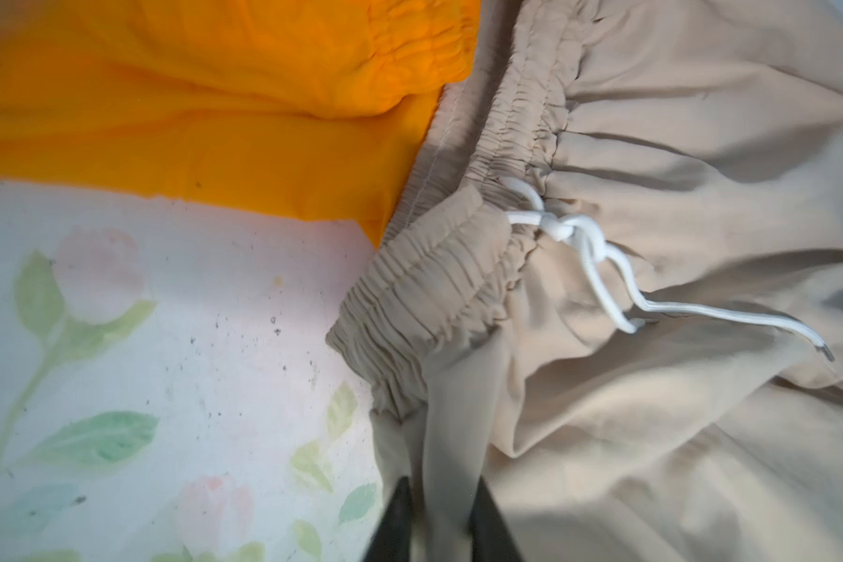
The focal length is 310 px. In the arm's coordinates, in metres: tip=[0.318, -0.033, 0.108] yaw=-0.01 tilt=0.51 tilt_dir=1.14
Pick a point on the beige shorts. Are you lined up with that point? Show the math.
Beige shorts: at (681, 195)
Going straight down, the gripper lands at: (436, 485)
Offset right in the picture ≈ 0.155 m
Offset up in the picture ≈ 0.109 m
Picture right, in the arm's axes = (cos(yaw), sin(yaw)) = (cos(-0.01), sin(-0.01)) = (1.000, -0.010)
Picture up, in the arm's axes = (-sin(yaw), cos(yaw)) = (0.010, 1.000)
Move = offset right × picture right + offset up × picture up = 0.155 × (1.000, -0.010) + 0.109 × (0.010, 1.000) = (0.156, 0.107) m
Goal = tip + move = (0.318, -0.033) + (0.156, 0.107) = (0.474, 0.074) m
Distance to move = √(0.156² + 0.107²) = 0.189 m
Lined up (within 0.02 m)? 0.189 ≥ 0.02, so no
